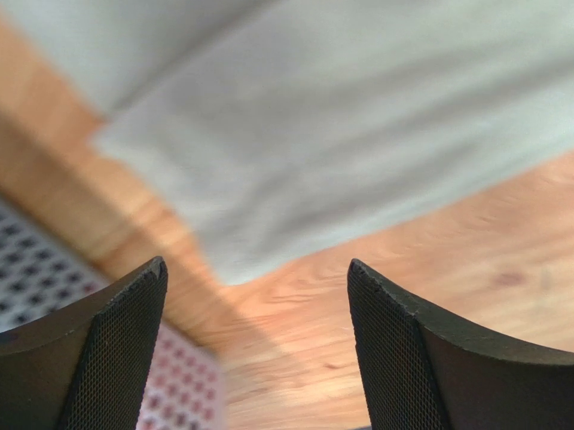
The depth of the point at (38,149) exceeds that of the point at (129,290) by 0.086 metres.
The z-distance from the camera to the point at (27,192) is 0.209 metres.
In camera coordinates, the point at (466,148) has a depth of 0.168 metres.
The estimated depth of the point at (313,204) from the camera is 0.193 metres.
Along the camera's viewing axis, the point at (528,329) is 0.232 metres out.
